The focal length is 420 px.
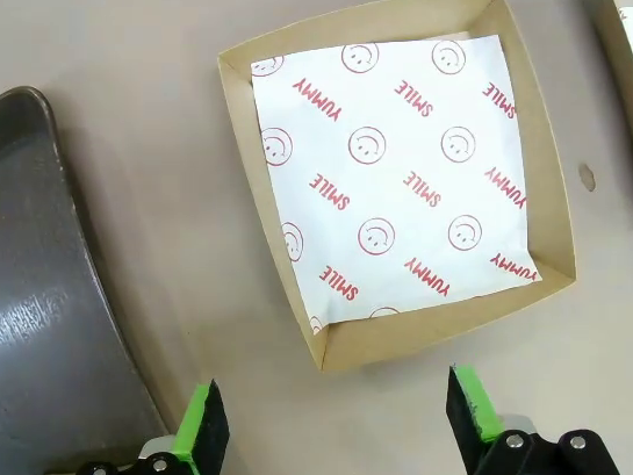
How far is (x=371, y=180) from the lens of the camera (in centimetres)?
19.5

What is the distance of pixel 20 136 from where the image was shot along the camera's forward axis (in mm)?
186

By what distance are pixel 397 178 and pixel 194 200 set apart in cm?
9.8

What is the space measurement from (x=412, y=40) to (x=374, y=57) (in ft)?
0.078

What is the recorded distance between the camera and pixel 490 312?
7.16 inches

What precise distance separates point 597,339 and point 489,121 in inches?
5.83

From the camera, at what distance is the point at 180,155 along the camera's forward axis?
0.639 feet

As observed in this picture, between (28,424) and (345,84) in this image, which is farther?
(28,424)

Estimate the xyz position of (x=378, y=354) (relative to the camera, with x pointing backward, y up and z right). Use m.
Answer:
(-0.177, -0.051, 0.027)

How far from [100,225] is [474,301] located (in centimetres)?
19.4

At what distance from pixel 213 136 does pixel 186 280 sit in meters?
0.072

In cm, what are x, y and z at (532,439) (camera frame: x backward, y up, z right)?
(-8.7, -5.0, 5.4)

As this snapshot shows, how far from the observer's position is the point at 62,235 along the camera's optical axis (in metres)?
0.196

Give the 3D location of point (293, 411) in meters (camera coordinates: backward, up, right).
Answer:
(-0.213, -0.094, -0.013)

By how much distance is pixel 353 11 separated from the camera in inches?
6.32

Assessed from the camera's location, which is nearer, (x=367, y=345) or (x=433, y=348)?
(x=367, y=345)

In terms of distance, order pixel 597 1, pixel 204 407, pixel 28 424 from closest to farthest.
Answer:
pixel 204 407 → pixel 597 1 → pixel 28 424

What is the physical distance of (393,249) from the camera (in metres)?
0.200

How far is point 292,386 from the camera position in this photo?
211mm

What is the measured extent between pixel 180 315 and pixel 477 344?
0.157m

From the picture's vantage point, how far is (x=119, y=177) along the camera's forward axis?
0.642 feet

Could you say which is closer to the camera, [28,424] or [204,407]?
[204,407]

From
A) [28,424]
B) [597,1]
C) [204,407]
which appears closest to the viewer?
[204,407]
